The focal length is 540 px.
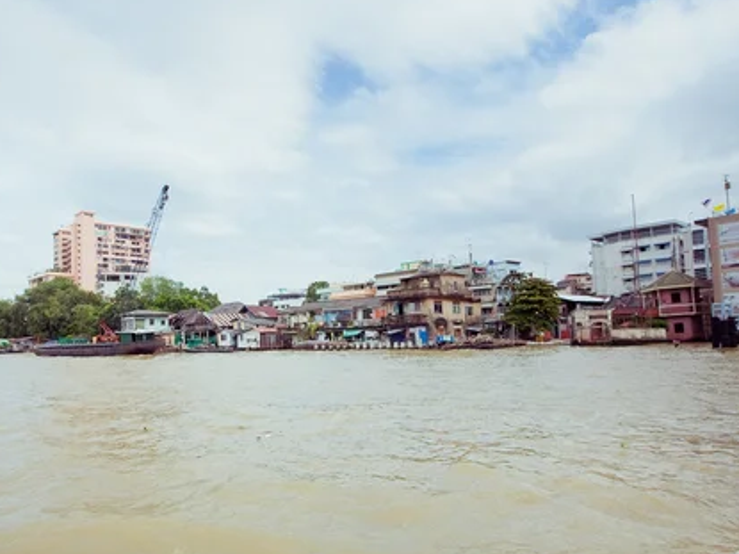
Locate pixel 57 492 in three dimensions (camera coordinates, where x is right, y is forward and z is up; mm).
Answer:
(-3027, 4993, -2095)

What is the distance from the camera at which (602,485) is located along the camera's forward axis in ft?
16.6

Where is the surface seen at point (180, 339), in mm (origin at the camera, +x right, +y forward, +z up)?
(-20591, 57693, -6862)

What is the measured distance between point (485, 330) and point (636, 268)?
64.2 ft

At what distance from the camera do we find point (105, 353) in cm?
5001

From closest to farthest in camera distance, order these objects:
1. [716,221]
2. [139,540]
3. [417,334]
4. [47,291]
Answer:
1. [139,540]
2. [716,221]
3. [417,334]
4. [47,291]

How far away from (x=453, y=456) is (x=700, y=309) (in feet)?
138

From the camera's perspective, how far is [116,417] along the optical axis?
33.7 feet

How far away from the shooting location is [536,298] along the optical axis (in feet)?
144

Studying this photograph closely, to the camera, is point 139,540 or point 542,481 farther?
point 542,481

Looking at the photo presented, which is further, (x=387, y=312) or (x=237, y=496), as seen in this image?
(x=387, y=312)

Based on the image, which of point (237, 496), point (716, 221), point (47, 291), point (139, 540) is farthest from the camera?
point (47, 291)

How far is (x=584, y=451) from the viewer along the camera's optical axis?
21.5 ft

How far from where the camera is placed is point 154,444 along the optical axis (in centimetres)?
739

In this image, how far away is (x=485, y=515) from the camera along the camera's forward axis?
428 centimetres

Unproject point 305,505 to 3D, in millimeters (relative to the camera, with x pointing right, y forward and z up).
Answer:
(-560, 4585, -1982)

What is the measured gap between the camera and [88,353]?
5021 cm

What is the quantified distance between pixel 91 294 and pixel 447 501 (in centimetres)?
7663

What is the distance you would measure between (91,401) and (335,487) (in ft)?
34.8

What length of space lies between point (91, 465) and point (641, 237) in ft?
213

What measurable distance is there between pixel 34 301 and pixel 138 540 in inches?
3119

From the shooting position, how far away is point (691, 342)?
1573 inches

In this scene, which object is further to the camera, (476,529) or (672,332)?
(672,332)
